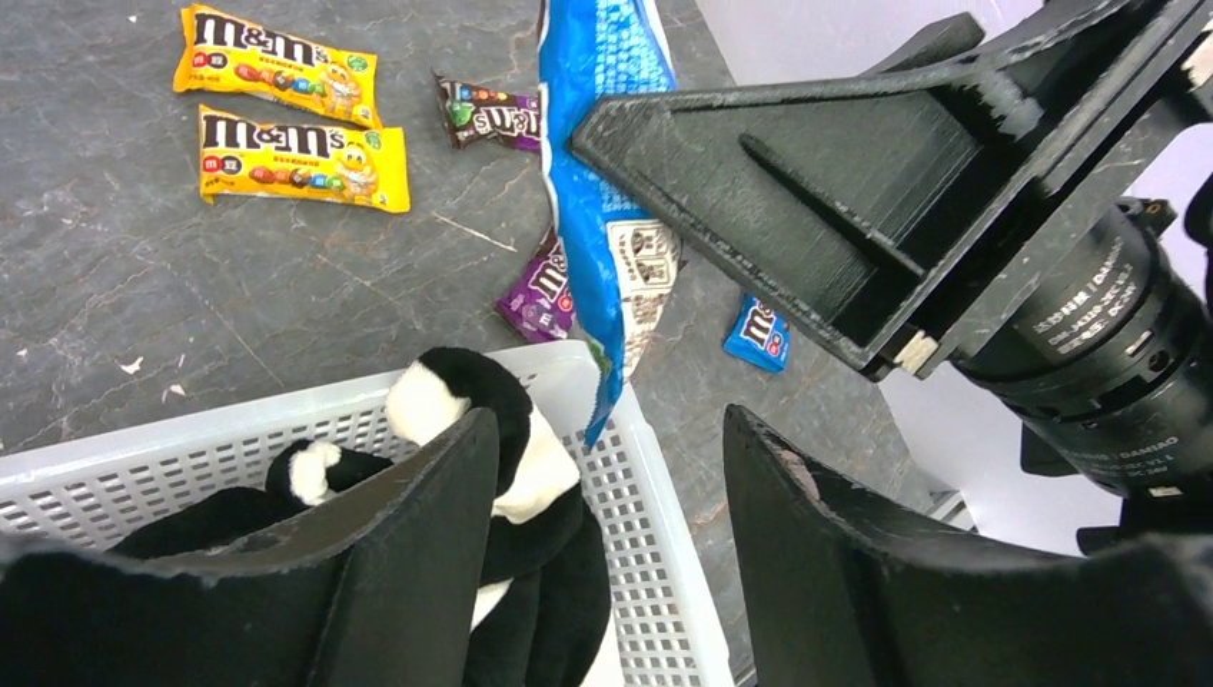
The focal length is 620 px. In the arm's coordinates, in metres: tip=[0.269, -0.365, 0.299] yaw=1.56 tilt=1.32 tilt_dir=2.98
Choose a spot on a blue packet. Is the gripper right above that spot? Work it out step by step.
Blue packet: pixel (760, 339)
Going straight down, the gripper lands at: (385, 533)
Gap right in the picture ≈ 0.303 m
Gap up in the picture ≈ 0.182 m
Picture right, in the arm's axes = (cos(yaw), sin(yaw)) = (cos(1.56), sin(1.56)) = (0.011, 1.000)
Picture up, in the arm's axes = (-sin(yaw), cos(yaw)) = (-1.000, 0.011)
Move = gap right × picture right + gap up × picture up = 0.303 × (0.011, 1.000) + 0.182 × (-1.000, 0.011) = (-0.179, 0.305) m
Goal = tip + move = (0.269, -0.365) + (-0.179, 0.305) = (0.090, -0.060) m
Length of the move = √((-0.179)² + 0.305²) = 0.354 m
Lined up (within 0.02 m)? 0.354 ≥ 0.02, so no
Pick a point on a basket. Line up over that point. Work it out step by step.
Basket: pixel (90, 487)
Going straight down, the gripper lands at: (385, 533)
Gap right in the picture ≈ -0.133 m
Gap up in the picture ≈ 0.005 m
Picture right, in the arm's axes = (cos(yaw), sin(yaw)) = (cos(1.56), sin(1.56)) = (0.011, 1.000)
Picture up, in the arm's axes = (-sin(yaw), cos(yaw)) = (-1.000, 0.011)
Move = gap right × picture right + gap up × picture up = -0.133 × (0.011, 1.000) + 0.005 × (-1.000, 0.011) = (-0.006, -0.133) m
Goal = tip + move = (0.269, -0.365) + (-0.006, -0.133) = (0.263, -0.498) m
Length of the move = √((-0.006)² + (-0.133)²) = 0.133 m
Lined up already (within 0.02 m)? 0.133 ≥ 0.02, so no
